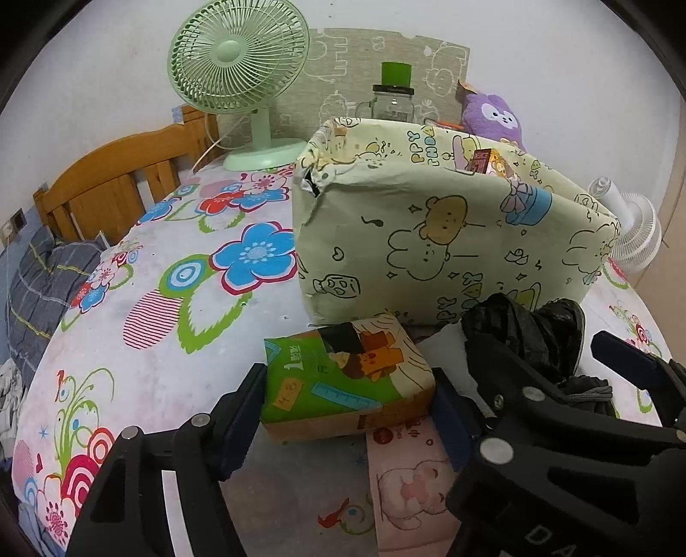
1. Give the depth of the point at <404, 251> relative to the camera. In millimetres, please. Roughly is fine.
approx. 111 mm
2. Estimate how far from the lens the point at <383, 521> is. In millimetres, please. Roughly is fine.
approx. 70 mm
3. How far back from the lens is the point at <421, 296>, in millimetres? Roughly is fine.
approx. 132 mm
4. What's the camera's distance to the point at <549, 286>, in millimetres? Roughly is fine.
approx. 127 mm
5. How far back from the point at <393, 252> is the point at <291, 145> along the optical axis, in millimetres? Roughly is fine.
approx. 308 mm
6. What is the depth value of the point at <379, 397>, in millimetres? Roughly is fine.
approx. 93 mm
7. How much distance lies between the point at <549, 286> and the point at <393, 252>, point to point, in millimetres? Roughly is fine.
approx. 106 mm
